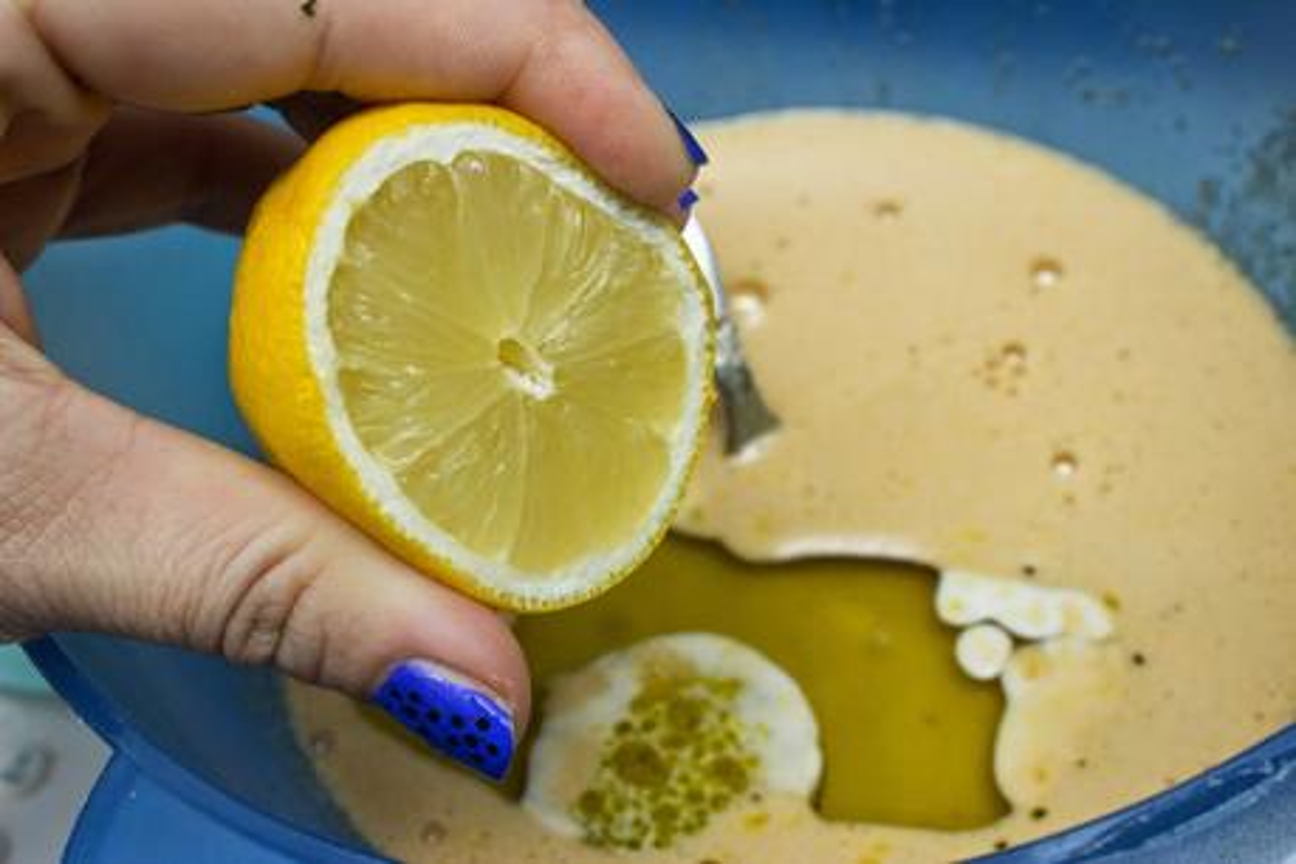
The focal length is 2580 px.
(1) In this picture, how far from the camera is the halved lemon at (472,348)?
A. 29.4 centimeters
B. 64.7 centimeters
Solution: A
(2) Depth check: which is nearer the camera, the metal spoon at (729,360) or point (515,7)?
A. the metal spoon at (729,360)
B. point (515,7)
Solution: B
(3) distance from camera to point (1043,179)?
A. 169.6 centimeters
B. 42.2 centimeters
C. 84.6 centimeters
Solution: B
(4) I'd like the distance from the camera to point (1288,608).
A. 35.8 centimeters
B. 77.0 centimeters
Solution: A
(5) What's the depth of point (323,498) in this frame?
A. 13.8 centimeters
B. 28.7 centimeters
Solution: B
(6) Now find how far the halved lemon at (472,348) is from the metal spoon at (729,360).
A. 9.8 centimeters
B. 16.4 centimeters
Solution: A
